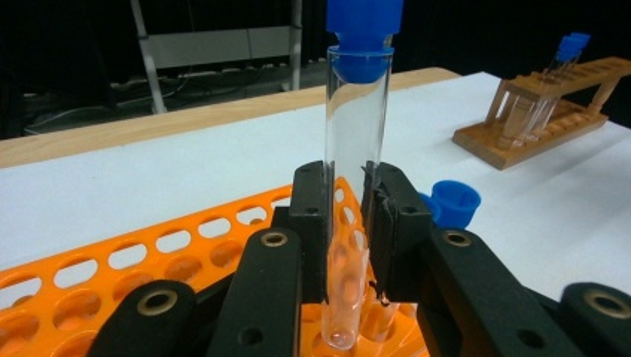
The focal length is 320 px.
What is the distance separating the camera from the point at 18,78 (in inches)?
59.97

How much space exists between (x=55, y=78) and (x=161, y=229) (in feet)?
5.710

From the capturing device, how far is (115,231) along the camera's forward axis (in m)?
0.238

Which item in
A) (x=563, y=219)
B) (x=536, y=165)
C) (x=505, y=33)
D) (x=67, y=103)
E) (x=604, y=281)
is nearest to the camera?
(x=604, y=281)

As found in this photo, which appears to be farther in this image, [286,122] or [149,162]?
[286,122]

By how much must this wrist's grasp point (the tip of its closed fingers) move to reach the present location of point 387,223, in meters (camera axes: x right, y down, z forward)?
(0.008, 0.003, -0.036)

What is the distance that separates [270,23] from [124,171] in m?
1.984

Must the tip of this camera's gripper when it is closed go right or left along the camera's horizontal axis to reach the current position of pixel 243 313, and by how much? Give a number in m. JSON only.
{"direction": "left", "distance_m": 0.021}

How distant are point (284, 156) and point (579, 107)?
0.432 meters

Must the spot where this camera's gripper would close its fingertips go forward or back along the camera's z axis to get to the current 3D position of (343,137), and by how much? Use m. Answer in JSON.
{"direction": "back", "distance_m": 0.037}

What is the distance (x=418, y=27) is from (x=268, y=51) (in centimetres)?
80.5

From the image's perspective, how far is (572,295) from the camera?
57 mm

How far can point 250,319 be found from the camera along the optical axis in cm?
5.1

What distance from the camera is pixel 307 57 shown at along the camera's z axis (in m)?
2.386

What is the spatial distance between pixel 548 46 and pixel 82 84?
179.7 cm

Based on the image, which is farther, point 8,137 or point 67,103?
point 67,103

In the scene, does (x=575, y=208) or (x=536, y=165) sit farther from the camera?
(x=536, y=165)

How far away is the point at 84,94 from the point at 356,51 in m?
1.778

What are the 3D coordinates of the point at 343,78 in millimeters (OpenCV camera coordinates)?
(6, -22, 72)

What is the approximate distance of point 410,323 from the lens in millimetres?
145

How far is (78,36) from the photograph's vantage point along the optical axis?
127.0 centimetres

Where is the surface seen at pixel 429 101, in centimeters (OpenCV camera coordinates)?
(16.5, -11.3, 47.0)

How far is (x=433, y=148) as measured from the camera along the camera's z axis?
0.367 m

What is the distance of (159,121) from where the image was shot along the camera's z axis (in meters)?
0.412

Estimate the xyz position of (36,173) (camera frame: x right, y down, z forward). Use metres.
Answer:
(-0.247, -0.005, 0.283)

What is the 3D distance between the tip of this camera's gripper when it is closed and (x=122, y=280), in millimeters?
117

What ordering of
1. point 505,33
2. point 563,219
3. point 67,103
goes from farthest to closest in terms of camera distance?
1. point 67,103
2. point 505,33
3. point 563,219
